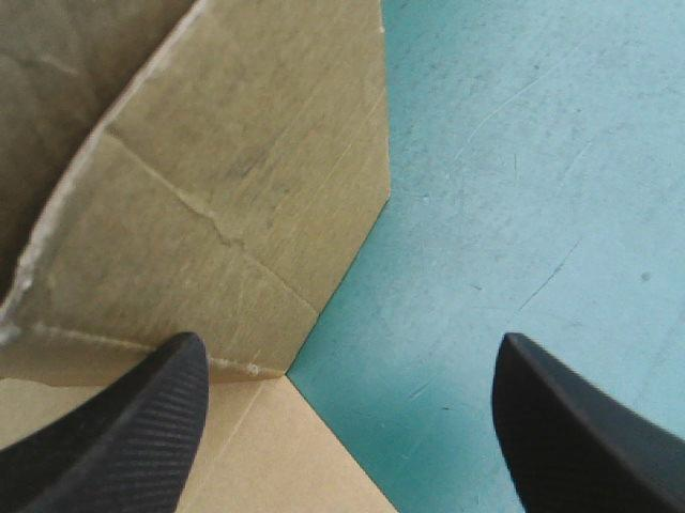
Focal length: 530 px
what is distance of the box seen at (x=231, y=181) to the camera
~11.5cm.

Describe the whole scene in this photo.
Brown cardboard, which looks like part of an open box with its flaps, fills the left side of the view. It rests on a scuffed blue-green surface with scratches and small marks. Two dark gripper fingers reach in from the bottom edge.

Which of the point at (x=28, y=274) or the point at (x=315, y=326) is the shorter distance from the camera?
The point at (x=28, y=274).

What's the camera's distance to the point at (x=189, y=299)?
~12.4cm.

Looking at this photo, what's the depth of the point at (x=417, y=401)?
~23.0cm.

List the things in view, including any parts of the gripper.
Brown cardboard box, scratched blue-green surface, two dark gripper fingers

